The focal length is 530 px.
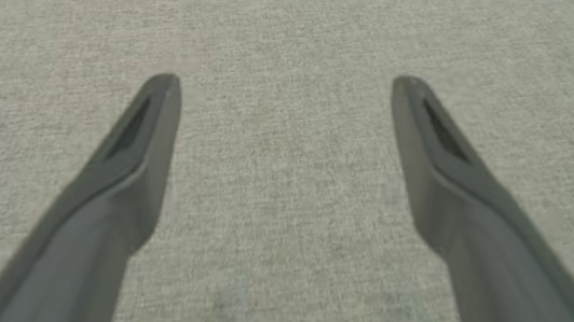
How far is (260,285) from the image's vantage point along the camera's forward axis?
0.524 feet

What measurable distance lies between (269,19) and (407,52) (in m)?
0.065

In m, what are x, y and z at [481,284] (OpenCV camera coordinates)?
(0.026, 0.016, 0.075)

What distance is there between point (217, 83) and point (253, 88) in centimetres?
1.5

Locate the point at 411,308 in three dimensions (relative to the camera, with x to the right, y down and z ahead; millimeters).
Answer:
(35, 41, 158)

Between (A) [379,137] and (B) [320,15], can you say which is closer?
(A) [379,137]

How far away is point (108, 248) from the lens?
2.99 inches

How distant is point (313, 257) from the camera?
0.166 m

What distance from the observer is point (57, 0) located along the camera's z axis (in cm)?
24.6

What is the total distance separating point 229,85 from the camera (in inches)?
8.25

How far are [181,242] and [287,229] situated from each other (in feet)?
0.107

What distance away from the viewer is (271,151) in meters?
0.189

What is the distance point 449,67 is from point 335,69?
0.049m

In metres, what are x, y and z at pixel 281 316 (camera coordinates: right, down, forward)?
(-0.002, 0.042, 0.155)

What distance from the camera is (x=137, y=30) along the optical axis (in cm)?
23.0

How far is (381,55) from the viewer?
0.224 metres

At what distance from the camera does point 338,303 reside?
158 mm

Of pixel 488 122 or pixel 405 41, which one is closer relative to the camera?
pixel 488 122

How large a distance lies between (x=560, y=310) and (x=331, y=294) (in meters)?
0.096

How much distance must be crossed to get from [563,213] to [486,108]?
0.159 feet

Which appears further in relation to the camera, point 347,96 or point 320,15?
point 320,15
